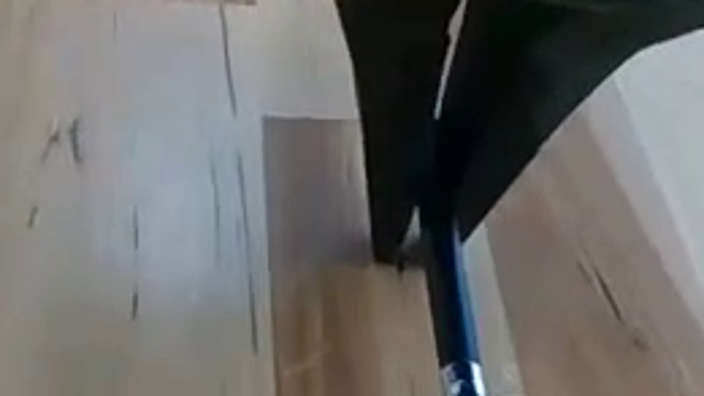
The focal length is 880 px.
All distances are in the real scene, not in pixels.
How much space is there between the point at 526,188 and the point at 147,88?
0.084 m

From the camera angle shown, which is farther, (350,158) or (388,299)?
(350,158)

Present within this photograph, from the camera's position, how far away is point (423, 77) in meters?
0.135

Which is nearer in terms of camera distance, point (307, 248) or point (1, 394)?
point (1, 394)

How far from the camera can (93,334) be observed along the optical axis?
0.149 m

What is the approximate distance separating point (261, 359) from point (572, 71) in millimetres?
70

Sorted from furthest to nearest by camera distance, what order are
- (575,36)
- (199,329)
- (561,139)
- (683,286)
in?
1. (561,139)
2. (683,286)
3. (199,329)
4. (575,36)

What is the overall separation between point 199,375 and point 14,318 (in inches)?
1.28

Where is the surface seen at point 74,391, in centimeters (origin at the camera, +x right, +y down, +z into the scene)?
(-4.4, 3.1, 14.1)

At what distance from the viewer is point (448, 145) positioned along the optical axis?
153 millimetres

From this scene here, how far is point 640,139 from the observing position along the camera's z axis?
8.16 inches

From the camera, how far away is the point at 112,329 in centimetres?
15.1

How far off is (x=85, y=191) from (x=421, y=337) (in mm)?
70

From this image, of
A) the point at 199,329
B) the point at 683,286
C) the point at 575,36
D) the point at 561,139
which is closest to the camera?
the point at 575,36

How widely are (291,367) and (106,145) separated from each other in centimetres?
6.3

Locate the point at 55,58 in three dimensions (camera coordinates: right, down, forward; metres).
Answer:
(-0.063, -0.029, 0.197)

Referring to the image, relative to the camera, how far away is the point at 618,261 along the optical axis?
0.178m

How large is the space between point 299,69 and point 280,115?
1.7 centimetres

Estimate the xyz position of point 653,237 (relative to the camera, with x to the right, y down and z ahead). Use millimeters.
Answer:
(65, 8, 185)

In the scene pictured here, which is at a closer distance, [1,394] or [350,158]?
[1,394]

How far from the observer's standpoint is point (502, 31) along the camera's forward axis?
0.137 metres

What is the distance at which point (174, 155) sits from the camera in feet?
0.597

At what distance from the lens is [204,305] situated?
0.514ft
